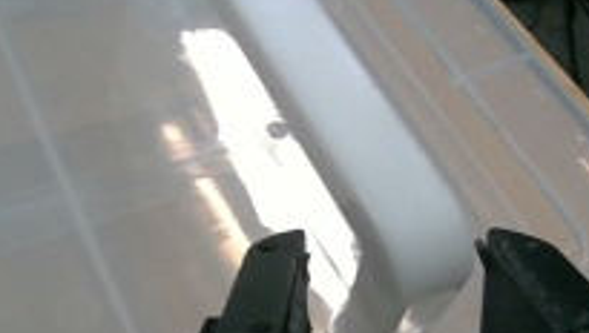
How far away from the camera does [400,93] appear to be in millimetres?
417

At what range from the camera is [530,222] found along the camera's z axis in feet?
1.21

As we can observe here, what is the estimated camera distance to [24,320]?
274mm

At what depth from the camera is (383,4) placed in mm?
466

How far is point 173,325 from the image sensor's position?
286mm

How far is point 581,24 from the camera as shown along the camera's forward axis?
5.410 feet

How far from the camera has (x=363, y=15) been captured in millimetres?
454

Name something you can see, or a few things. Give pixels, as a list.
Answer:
- handle [346,130]

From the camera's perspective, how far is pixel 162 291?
0.29 metres
